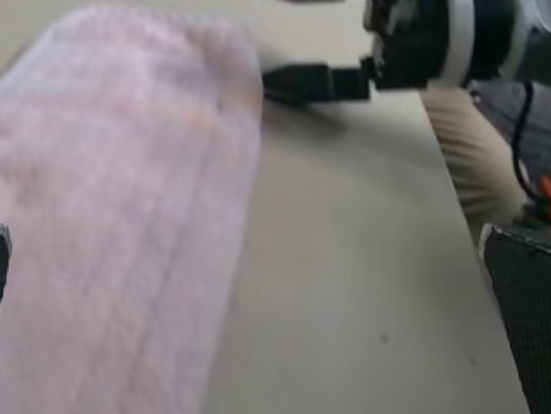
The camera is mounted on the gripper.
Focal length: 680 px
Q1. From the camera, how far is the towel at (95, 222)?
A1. 0.238 meters.

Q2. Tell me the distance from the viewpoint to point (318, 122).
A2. 0.398 meters.

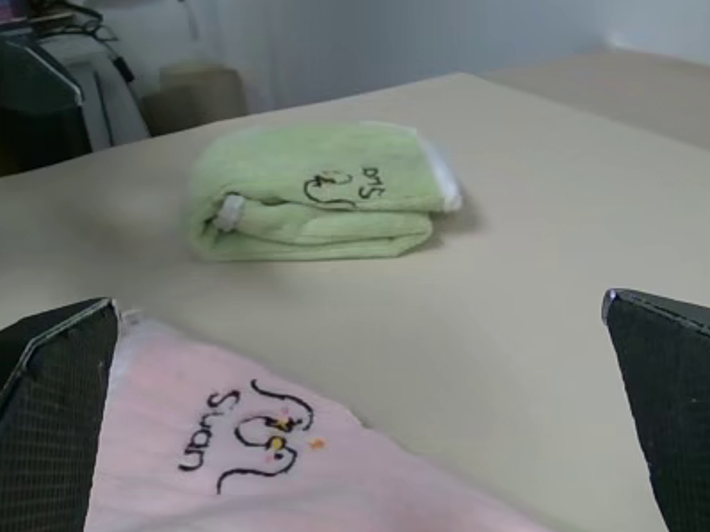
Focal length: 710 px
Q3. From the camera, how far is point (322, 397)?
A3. 0.299 meters.

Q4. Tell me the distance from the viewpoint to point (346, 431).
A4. 0.284 meters.

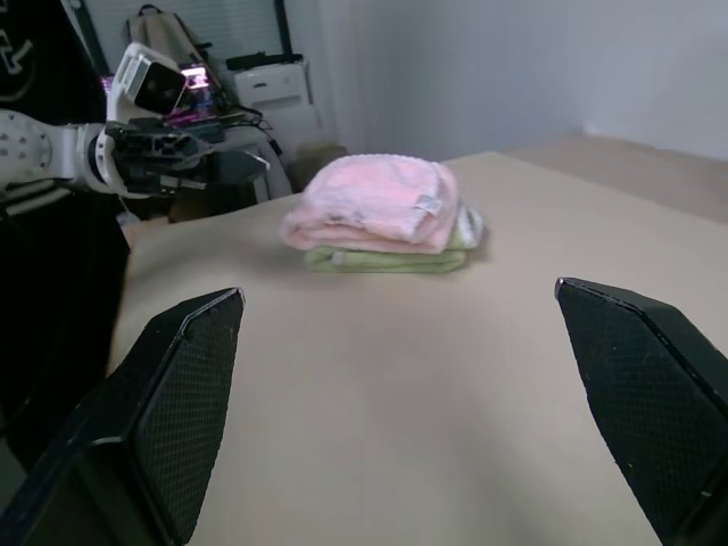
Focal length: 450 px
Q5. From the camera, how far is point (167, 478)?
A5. 0.062 meters.

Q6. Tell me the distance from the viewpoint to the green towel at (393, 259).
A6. 0.454 meters.

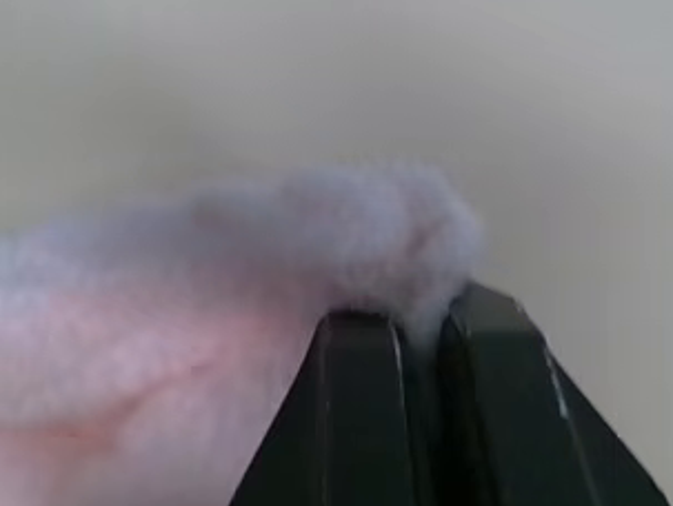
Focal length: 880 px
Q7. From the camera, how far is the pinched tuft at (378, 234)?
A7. 0.090 meters.

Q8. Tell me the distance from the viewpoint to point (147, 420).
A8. 0.094 meters.

